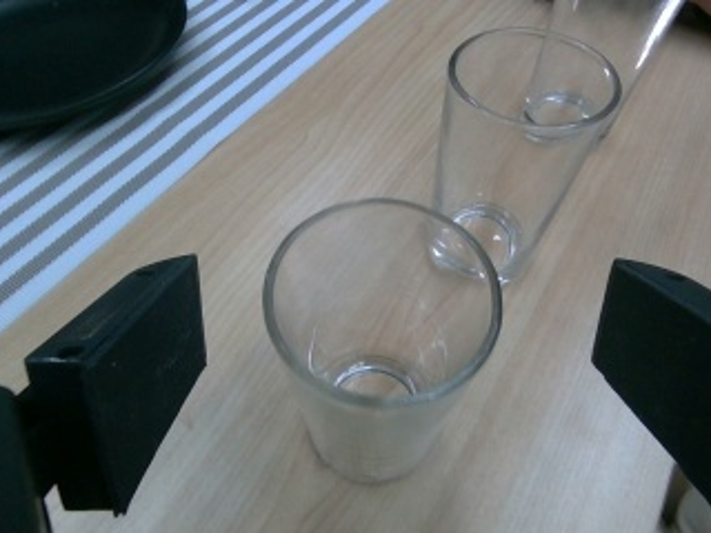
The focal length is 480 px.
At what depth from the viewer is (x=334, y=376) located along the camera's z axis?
0.220m

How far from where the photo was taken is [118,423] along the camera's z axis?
70 millimetres

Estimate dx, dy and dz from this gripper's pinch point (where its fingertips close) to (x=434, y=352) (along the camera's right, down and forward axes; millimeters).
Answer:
(22, 26, 78)

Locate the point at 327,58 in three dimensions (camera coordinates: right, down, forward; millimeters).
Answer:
(-22, -161, 372)

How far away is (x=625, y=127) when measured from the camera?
32.4cm

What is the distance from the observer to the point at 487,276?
5.29 inches

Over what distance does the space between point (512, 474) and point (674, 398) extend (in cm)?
14.1

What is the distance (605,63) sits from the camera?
18.4 cm

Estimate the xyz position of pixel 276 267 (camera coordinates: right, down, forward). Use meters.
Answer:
(-0.022, 0.000, 0.134)

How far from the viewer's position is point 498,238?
0.222m

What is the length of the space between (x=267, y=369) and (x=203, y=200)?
4.70 inches

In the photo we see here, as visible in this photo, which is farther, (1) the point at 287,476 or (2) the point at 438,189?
(2) the point at 438,189

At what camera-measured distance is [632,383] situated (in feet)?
0.299

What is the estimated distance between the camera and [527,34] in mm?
201

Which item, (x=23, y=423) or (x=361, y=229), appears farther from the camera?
(x=361, y=229)

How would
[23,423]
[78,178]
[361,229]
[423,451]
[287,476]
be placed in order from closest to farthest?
[23,423] < [361,229] < [423,451] < [287,476] < [78,178]

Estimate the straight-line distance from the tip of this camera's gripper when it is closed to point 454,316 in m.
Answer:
0.054

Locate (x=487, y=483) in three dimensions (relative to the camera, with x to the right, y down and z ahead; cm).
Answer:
(5.6, 9.2, 20.3)

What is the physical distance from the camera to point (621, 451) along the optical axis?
8.22 inches

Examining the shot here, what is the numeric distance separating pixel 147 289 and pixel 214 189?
0.228 meters

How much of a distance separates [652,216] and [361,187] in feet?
0.567

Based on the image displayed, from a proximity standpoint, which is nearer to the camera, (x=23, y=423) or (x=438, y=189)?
(x=23, y=423)

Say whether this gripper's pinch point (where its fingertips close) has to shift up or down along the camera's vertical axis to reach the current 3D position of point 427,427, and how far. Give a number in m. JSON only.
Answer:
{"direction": "down", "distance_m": 0.041}

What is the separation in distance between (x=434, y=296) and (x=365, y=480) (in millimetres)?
87

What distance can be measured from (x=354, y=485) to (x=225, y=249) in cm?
14.3

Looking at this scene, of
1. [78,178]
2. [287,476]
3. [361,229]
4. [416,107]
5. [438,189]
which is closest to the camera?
[361,229]

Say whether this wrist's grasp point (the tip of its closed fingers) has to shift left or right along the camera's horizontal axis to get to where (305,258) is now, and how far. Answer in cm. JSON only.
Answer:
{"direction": "left", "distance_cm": 2.5}
